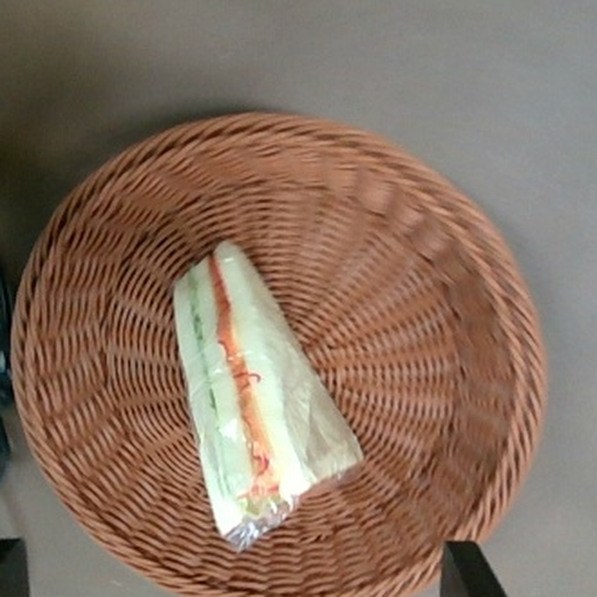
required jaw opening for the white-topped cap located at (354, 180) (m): Not visible
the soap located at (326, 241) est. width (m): Not found
